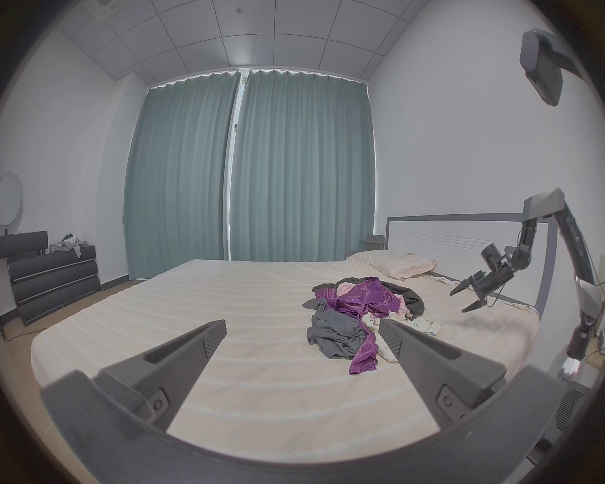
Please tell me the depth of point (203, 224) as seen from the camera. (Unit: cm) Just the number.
168
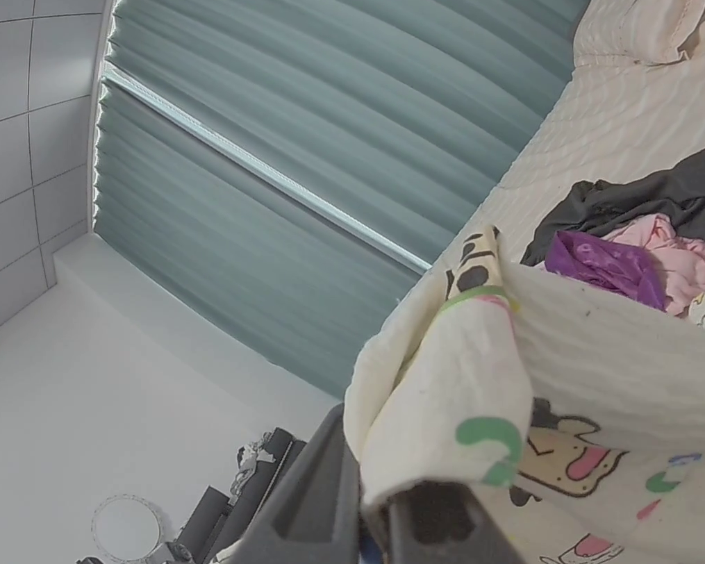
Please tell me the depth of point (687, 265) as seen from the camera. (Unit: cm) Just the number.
32
